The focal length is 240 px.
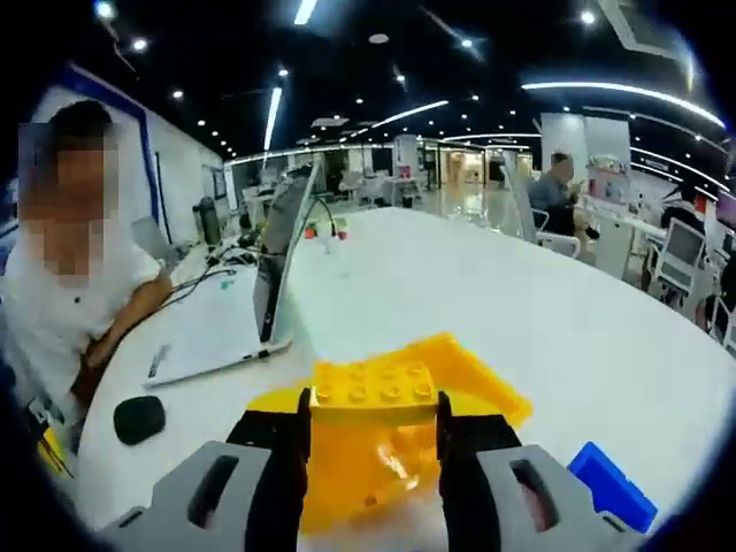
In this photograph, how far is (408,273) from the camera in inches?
20.89

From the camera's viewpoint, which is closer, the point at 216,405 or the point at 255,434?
the point at 255,434

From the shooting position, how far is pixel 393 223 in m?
0.965

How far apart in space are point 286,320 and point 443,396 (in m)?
0.338

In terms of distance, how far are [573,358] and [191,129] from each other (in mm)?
5674

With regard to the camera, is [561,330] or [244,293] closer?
[561,330]

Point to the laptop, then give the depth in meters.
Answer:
(231, 315), 0.377 meters

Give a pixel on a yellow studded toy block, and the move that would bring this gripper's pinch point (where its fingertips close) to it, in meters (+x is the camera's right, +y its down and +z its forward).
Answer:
(375, 385), offset (-0.010, -0.003, -0.019)

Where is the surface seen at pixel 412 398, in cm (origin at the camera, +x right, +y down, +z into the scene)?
(1.8, 5.6, 10.2)

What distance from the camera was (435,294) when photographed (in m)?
0.435

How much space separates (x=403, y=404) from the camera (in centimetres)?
9.9

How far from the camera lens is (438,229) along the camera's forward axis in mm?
862

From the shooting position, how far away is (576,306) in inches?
13.48

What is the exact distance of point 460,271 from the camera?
0.518 meters

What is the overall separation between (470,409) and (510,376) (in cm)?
21.2

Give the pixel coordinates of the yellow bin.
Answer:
(482,385)

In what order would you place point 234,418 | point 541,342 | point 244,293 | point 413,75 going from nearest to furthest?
1. point 234,418
2. point 541,342
3. point 244,293
4. point 413,75

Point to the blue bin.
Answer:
[612, 485]

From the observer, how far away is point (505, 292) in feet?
1.378

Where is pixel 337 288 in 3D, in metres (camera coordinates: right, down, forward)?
(-0.072, 0.021, 0.485)

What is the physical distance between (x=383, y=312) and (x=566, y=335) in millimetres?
308
